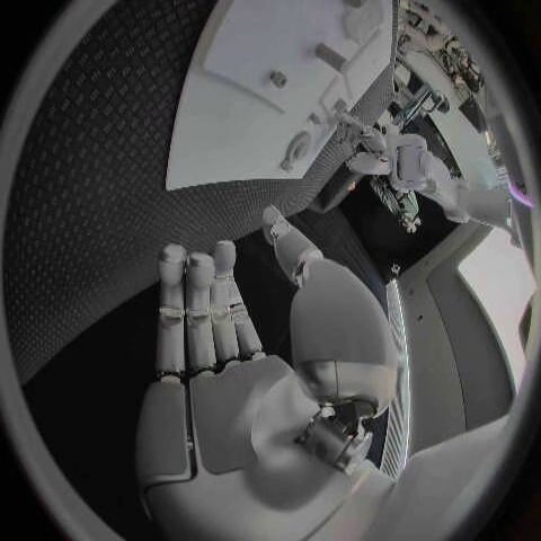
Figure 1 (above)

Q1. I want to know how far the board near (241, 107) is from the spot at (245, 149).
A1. 59 millimetres.

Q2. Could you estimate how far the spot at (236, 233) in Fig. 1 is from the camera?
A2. 397 millimetres.

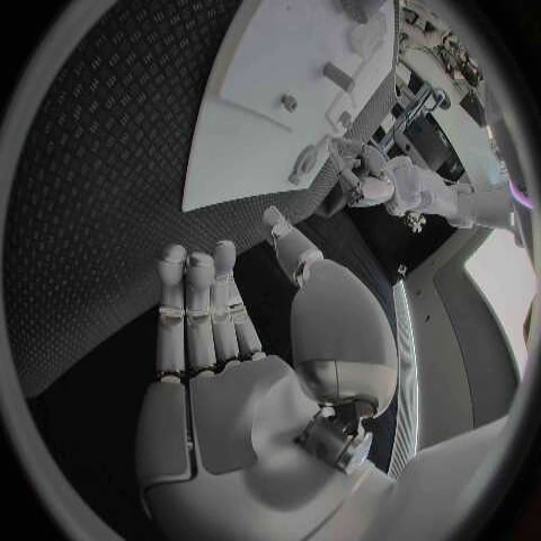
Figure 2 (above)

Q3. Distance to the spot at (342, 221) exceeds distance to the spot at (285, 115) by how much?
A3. 1971 millimetres.

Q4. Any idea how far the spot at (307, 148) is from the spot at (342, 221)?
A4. 2209 millimetres.

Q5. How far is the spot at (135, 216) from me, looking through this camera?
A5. 118 millimetres.

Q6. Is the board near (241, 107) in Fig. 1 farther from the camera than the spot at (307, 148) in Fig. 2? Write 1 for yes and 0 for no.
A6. 0

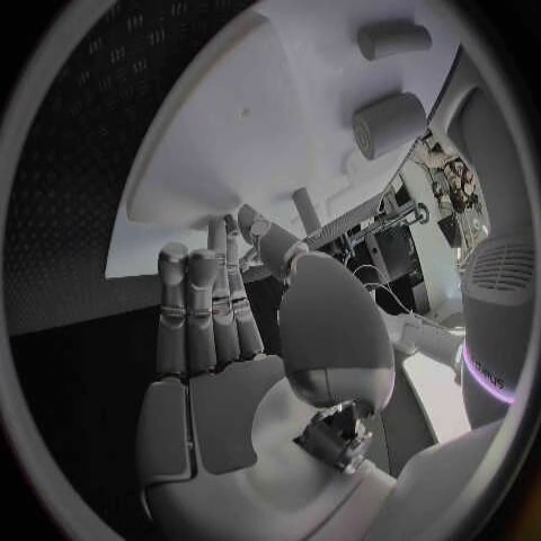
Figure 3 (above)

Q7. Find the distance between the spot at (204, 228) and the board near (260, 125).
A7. 86 millimetres.

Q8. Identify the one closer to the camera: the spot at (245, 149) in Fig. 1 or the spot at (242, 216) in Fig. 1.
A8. The spot at (245, 149) in Fig. 1.

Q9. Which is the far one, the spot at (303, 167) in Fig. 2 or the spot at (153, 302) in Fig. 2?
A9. The spot at (303, 167) in Fig. 2.

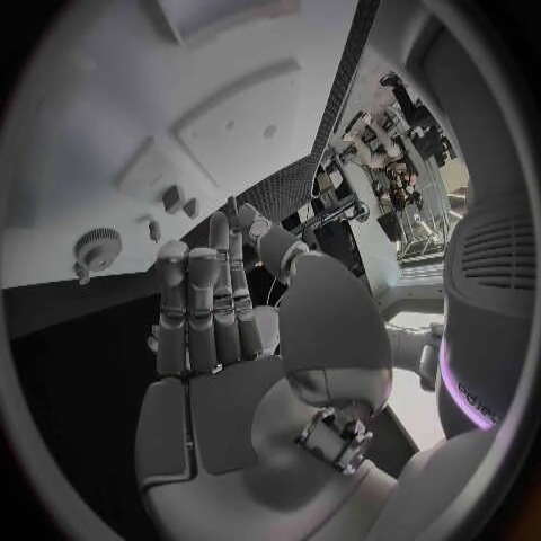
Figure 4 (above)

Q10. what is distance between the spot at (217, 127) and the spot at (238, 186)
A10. 112 millimetres.

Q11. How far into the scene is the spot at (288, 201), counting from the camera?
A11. 414 millimetres.

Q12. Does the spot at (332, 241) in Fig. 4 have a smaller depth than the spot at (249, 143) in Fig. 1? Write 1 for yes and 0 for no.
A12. 0

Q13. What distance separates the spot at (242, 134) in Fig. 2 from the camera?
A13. 144 millimetres.

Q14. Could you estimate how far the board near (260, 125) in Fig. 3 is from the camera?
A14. 65 millimetres.

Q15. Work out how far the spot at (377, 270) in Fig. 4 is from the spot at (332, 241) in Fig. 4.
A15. 2694 millimetres.

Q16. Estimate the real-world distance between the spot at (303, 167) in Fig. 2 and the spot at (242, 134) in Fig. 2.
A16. 177 millimetres.

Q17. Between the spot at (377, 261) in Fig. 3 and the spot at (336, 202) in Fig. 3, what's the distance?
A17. 935 millimetres.

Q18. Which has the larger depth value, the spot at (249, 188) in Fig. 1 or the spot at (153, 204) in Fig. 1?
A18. The spot at (249, 188) in Fig. 1.

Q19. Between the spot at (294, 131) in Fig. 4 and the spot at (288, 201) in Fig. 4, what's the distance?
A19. 260 millimetres.

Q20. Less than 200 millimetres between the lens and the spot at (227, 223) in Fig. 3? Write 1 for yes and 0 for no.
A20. 1

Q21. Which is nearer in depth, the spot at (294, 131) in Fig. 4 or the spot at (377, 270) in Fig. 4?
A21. The spot at (294, 131) in Fig. 4.

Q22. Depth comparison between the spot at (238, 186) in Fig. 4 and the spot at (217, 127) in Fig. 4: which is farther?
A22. The spot at (238, 186) in Fig. 4.

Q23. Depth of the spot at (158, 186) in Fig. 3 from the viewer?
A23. 64 millimetres.

